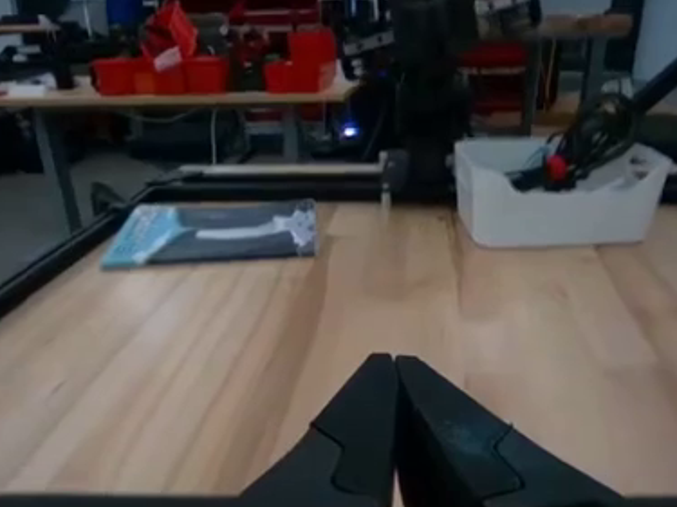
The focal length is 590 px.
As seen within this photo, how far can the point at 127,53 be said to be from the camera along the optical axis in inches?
95.12

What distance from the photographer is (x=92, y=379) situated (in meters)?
0.402

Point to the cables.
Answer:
(574, 145)

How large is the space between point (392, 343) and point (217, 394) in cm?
13.1

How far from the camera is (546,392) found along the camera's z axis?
1.204ft

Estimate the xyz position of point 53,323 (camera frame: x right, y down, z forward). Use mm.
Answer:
(-234, 58, 479)

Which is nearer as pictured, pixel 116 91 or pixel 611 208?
pixel 611 208

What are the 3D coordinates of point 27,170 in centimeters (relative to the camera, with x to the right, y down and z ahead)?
(-229.7, -61.0, 438.2)

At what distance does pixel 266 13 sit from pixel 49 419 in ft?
12.997

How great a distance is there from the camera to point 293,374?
39.9 centimetres

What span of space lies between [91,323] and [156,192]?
1.109 ft

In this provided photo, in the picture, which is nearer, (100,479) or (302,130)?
(100,479)

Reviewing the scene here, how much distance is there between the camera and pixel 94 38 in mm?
2668

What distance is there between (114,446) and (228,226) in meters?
0.356

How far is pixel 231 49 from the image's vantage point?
230.9 centimetres

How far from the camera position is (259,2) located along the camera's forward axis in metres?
4.186

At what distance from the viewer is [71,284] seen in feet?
1.804

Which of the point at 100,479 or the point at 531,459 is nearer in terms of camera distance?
the point at 531,459
